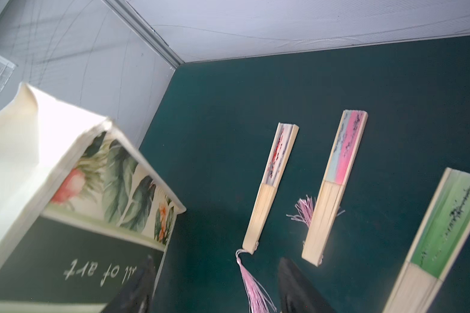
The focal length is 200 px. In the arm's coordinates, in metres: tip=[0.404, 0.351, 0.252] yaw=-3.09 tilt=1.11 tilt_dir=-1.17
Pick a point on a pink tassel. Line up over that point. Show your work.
Pink tassel: at (259, 300)
Where the gripper would land: (312, 283)
Offset right in the image ≈ -0.076 m
Offset up in the image ≈ -0.020 m
Image right, in the arm's axes = (cos(yaw), sin(yaw)) = (cos(-3.09), sin(-3.09)) = (-0.999, -0.052)
Image up, in the arm's axes = (-sin(yaw), cos(yaw)) = (0.052, -0.999)
Move = offset right × image right + offset up × image up = -0.076 × (-0.999, -0.052) + (-0.020) × (0.052, -0.999) = (0.075, 0.024) m
Goal = tip + move = (0.404, 0.351) + (0.075, 0.024) = (0.479, 0.375) m
Distance to move = √(0.075² + 0.024²) = 0.079 m
Lined up to begin with (within 0.02 m)? 0.079 ≥ 0.02, so no
